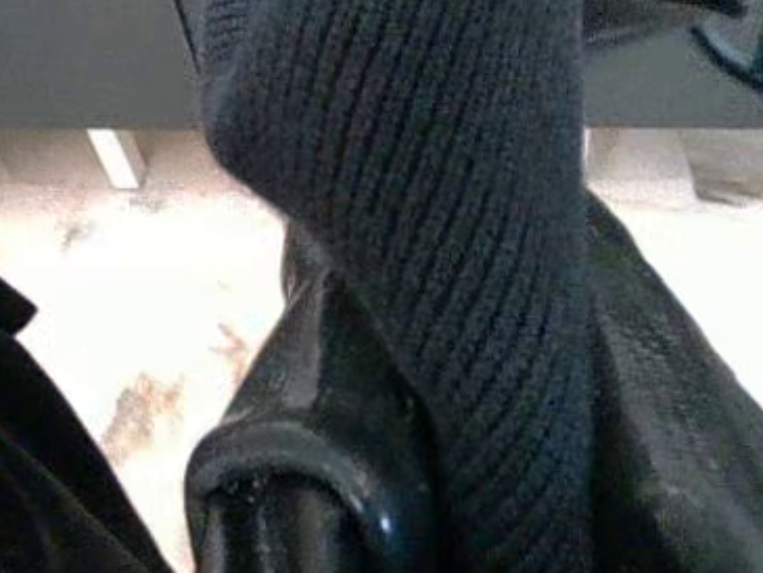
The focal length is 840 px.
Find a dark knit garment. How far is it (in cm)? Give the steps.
Pixel: (394, 38)
Opposite edges: (248, 182), (580, 178)
Size in the image = sqrt((580 - 248)**2 + (182 - 178)**2) = 332 px
True size ~ 2.4 cm
Depth = focal length * true size / size in the image = 840 * 2.4 / 332 = 6.1 cm
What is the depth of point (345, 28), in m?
0.058
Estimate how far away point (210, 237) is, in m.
1.186
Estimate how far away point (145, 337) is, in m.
1.077
